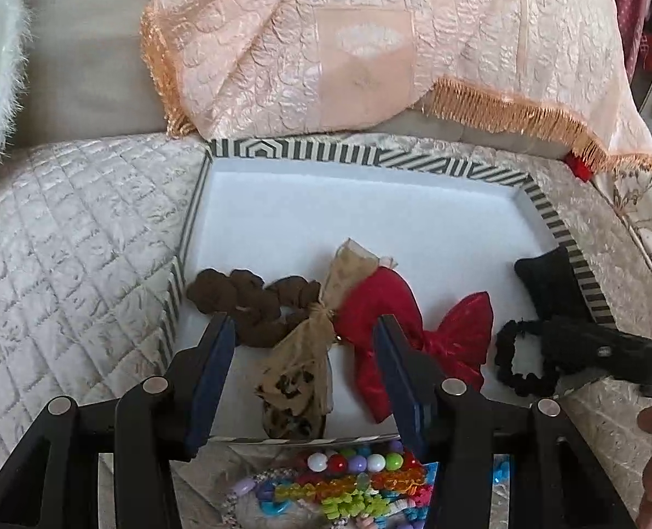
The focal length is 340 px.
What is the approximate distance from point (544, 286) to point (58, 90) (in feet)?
1.84

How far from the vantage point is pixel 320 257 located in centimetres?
24.3

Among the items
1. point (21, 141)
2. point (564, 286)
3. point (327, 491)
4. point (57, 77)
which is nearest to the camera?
point (327, 491)

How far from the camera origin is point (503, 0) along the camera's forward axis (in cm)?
26.0

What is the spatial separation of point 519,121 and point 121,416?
19.36 inches

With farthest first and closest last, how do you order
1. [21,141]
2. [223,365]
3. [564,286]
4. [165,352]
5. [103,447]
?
[21,141], [564,286], [165,352], [223,365], [103,447]

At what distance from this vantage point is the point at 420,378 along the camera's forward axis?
0.278 feet

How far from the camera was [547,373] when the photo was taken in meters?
0.20

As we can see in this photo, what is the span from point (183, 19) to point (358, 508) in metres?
0.39

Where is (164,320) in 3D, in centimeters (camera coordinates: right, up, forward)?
(-8.1, -3.0, 15.6)

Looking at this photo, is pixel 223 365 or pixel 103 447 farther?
pixel 223 365

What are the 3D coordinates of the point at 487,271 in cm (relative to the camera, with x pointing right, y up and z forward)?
(13.6, -0.7, 26.2)

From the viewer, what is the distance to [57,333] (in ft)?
0.56

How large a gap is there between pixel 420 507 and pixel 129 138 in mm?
445

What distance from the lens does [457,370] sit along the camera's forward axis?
0.19 metres

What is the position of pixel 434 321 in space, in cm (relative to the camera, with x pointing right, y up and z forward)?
(7.5, -4.0, 22.4)

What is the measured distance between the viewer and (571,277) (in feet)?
0.75

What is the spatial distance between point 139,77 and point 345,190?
0.889 ft

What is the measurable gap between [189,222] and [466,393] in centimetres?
18.9

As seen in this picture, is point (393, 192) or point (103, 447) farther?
point (393, 192)

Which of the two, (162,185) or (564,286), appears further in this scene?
(162,185)

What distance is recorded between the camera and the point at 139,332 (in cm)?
18.6

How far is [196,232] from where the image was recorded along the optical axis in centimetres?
22.4
